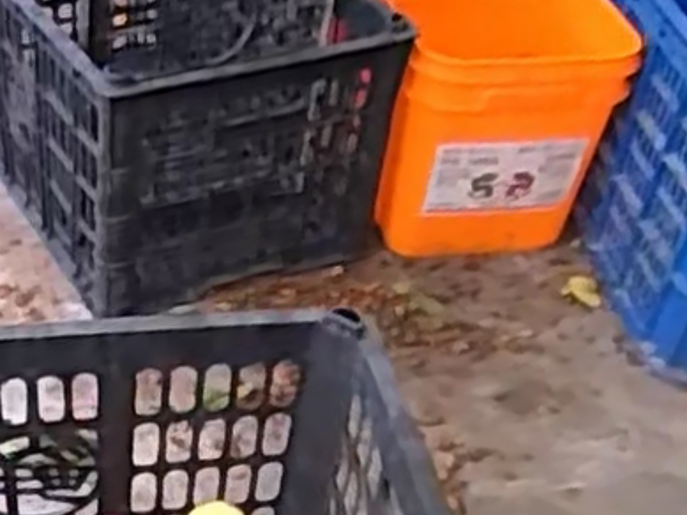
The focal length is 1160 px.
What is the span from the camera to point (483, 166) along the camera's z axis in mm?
1284

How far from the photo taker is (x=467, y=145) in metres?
1.259

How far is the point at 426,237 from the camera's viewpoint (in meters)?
1.340

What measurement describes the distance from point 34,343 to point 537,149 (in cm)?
68.2

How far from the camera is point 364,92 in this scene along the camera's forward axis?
123.4cm

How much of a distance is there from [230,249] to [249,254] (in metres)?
0.022

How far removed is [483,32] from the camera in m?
1.424

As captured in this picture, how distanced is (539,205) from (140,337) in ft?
2.137

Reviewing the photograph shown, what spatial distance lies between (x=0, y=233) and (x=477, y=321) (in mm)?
541

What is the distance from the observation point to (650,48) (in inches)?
49.85

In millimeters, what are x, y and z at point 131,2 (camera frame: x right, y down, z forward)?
(-208, -248, 1132)

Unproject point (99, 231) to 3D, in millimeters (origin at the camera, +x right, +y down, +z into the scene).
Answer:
(-243, -27, 1138)

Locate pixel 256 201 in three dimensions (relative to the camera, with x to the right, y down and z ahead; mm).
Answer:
(-99, -62, 1307)

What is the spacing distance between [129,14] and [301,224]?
0.314 meters

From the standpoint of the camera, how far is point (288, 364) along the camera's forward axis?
828mm

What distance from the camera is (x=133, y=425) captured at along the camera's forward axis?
83.2cm

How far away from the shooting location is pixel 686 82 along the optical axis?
120.3 cm
